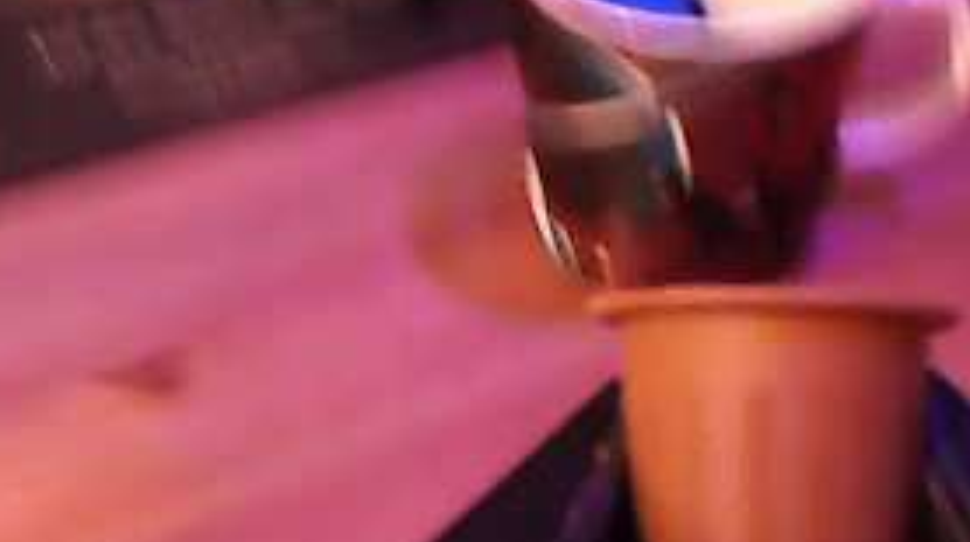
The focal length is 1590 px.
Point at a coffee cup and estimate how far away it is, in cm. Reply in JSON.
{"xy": [702, 82], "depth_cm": 31.3}
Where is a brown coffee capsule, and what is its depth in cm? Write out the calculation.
Position in the image: (768, 491)
Endpoints: (635, 507), (919, 507)
Span in the image = 919 - 635 = 284 px
True span ~ 1.9 cm
Depth = focal length * true span / span in the image = 1590 * 1.9 / 284 = 10.6 cm
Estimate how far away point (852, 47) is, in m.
0.329
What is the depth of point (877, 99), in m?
0.421
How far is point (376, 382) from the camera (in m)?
0.329
